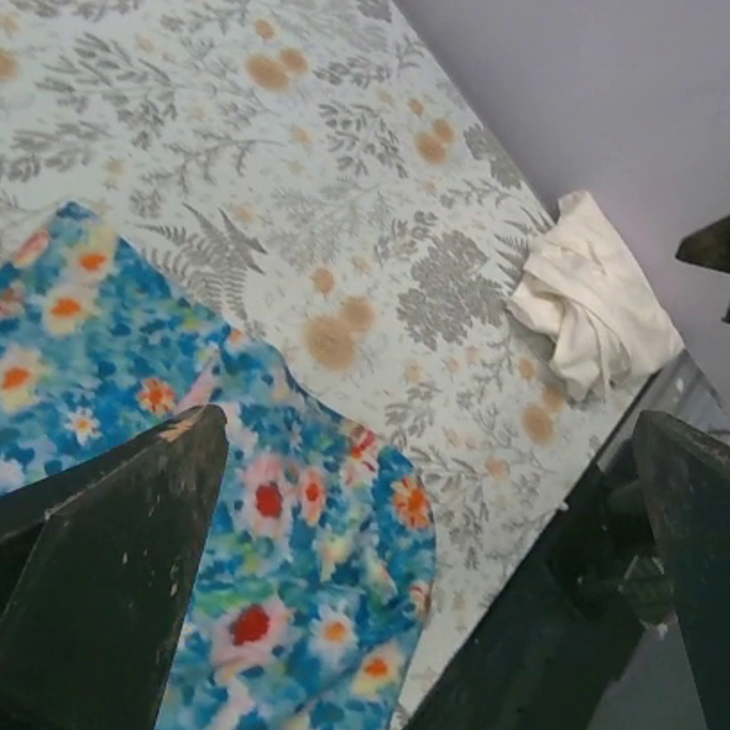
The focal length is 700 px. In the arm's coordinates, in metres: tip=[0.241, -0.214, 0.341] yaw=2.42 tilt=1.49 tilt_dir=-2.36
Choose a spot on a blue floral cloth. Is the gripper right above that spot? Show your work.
Blue floral cloth: pixel (77, 349)
Where the gripper would land: (66, 643)
Error right in the picture ≈ -0.042 m
Error up in the picture ≈ 0.158 m
Picture right, in the arm's axes = (cos(yaw), sin(yaw)) = (cos(2.42), sin(2.42)) = (-0.751, 0.661)
Picture up, in the arm's axes = (-sin(yaw), cos(yaw)) = (-0.661, -0.751)
Move = error right × picture right + error up × picture up = -0.042 × (-0.751, 0.661) + 0.158 × (-0.661, -0.751) = (-0.073, -0.146) m
Target = tip + move = (0.241, -0.214) + (-0.073, -0.146) = (0.168, -0.360) m
Length of the move = √((-0.073)² + (-0.146)²) = 0.163 m
Lined up (within 0.02 m)? 0.163 ≥ 0.02, so no
